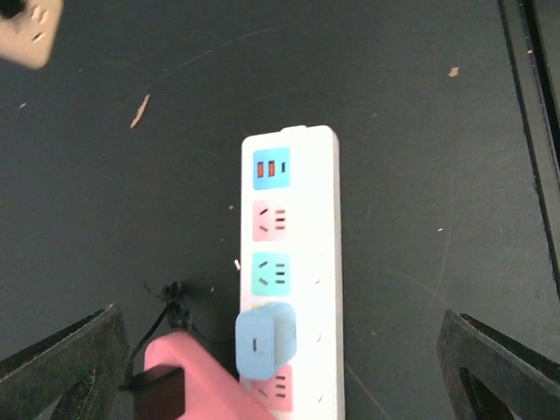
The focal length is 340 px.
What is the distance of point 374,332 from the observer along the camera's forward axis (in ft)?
0.86

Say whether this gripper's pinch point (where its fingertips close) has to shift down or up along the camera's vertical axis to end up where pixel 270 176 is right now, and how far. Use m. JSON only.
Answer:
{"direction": "up", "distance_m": 0.062}

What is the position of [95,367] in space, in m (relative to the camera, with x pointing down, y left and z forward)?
(0.037, 0.044, 0.081)

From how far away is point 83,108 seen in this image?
1.363 feet

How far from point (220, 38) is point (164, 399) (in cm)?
33.0

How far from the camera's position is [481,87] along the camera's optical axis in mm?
255

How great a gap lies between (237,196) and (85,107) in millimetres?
247

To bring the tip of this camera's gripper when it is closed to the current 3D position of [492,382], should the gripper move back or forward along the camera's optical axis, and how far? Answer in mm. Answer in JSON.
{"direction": "back", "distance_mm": 24}

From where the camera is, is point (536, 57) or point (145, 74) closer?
point (536, 57)

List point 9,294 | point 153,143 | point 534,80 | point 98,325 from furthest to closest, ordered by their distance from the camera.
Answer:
point 9,294 → point 153,143 → point 534,80 → point 98,325

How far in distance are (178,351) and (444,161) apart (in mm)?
247

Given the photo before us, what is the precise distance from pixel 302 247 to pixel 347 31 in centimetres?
19.5

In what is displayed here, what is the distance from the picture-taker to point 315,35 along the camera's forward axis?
312mm

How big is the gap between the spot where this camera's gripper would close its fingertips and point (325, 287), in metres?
0.16

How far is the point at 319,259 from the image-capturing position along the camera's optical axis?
0.26 m

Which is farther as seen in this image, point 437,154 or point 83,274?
point 83,274

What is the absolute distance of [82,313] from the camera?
0.38 m

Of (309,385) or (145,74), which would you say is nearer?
(309,385)

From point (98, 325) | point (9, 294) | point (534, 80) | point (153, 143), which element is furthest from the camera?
point (9, 294)

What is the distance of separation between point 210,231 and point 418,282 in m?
0.19

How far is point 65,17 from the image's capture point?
1.476 ft

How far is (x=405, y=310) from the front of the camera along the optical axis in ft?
0.84

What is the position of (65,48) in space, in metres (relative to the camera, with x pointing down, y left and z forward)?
(-0.214, 0.281, 0.442)

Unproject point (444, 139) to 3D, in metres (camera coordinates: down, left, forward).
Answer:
(-0.056, -0.125, 0.261)

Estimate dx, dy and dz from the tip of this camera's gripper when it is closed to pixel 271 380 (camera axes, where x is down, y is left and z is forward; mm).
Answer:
(93, 7, 160)

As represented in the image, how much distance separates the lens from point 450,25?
0.27m

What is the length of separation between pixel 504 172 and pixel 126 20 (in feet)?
1.42
